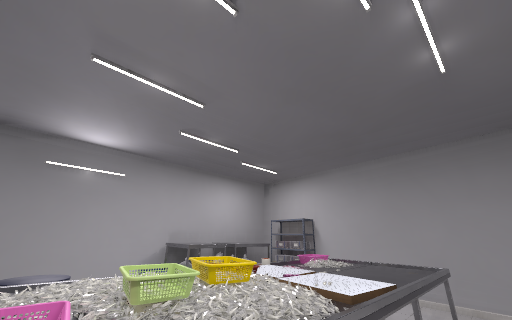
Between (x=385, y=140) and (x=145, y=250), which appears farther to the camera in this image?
(x=145, y=250)

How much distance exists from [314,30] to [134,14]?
4.810 feet

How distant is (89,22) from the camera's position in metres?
1.779

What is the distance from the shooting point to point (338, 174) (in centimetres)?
527.5

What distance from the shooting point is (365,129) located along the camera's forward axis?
135.53 inches

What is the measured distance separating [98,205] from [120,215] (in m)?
0.425

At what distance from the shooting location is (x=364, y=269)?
2156 millimetres

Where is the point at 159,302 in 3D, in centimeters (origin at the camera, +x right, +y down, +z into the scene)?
(-34.0, 50.3, 75.7)

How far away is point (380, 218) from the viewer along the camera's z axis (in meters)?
4.364

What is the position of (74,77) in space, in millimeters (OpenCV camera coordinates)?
(-2036, -925, 2409)

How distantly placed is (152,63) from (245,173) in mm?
4070

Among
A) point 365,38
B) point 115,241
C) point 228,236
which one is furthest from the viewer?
point 228,236

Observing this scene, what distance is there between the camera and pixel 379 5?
1611 mm

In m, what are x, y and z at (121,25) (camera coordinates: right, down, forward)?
(-1.128, -1.128, 1.800)

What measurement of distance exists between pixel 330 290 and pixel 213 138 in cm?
316.1

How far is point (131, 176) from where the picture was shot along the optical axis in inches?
178.88

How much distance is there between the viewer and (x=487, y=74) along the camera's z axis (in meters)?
2.261

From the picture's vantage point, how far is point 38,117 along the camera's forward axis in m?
3.255

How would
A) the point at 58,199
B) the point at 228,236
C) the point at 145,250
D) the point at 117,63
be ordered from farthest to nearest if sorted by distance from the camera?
the point at 228,236, the point at 145,250, the point at 58,199, the point at 117,63

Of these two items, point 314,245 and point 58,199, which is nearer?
point 58,199

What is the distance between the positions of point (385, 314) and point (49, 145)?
5.169 metres

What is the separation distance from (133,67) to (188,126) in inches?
50.66
